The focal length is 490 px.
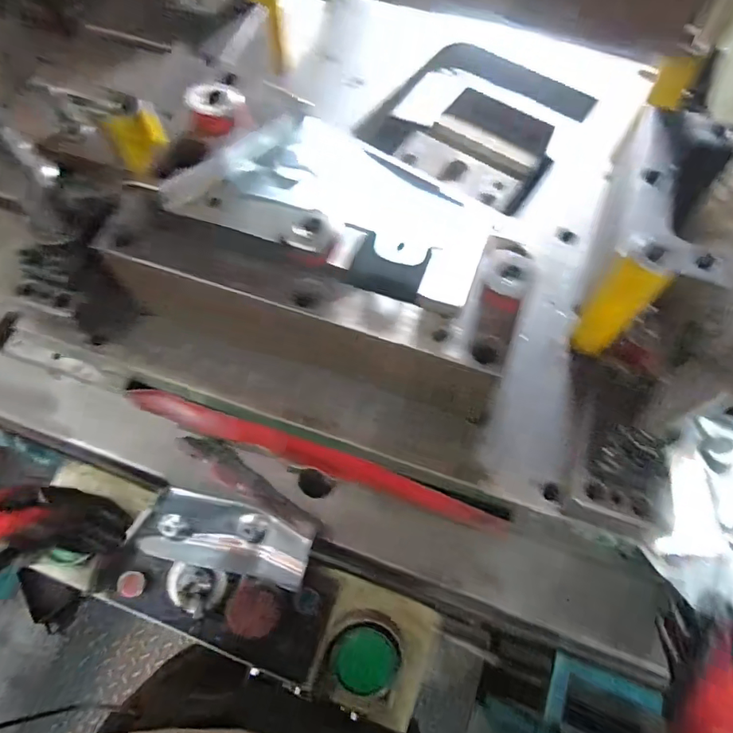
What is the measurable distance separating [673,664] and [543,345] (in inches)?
14.01

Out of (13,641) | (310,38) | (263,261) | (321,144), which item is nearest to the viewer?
(263,261)

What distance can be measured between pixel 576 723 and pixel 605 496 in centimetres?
67.0

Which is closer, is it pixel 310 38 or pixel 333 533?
pixel 333 533

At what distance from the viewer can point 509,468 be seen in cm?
46.5

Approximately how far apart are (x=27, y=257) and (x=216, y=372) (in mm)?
207

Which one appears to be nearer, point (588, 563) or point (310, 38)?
point (588, 563)

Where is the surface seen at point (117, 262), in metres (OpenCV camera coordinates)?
(-0.235, -0.097, 0.477)

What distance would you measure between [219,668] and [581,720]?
0.65 m

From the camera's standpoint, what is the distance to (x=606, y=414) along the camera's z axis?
42.9cm

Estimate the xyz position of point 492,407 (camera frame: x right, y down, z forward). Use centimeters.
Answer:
(12.0, 4.0, 46.6)

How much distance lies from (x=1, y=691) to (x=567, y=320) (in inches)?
69.05

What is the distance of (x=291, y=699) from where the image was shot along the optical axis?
1.895 feet

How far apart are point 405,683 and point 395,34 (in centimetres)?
133.5

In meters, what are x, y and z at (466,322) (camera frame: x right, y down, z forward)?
(0.086, -0.036, 0.423)

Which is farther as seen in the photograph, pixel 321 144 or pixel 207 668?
pixel 207 668

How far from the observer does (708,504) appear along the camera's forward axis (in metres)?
0.50

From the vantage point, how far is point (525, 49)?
821mm

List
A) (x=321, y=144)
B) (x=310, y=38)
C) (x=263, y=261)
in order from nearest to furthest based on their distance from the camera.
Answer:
1. (x=263, y=261)
2. (x=321, y=144)
3. (x=310, y=38)

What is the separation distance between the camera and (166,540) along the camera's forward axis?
56.5 cm

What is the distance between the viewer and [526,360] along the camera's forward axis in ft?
1.70

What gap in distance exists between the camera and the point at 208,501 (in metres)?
0.56

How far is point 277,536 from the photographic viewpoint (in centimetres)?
55.0
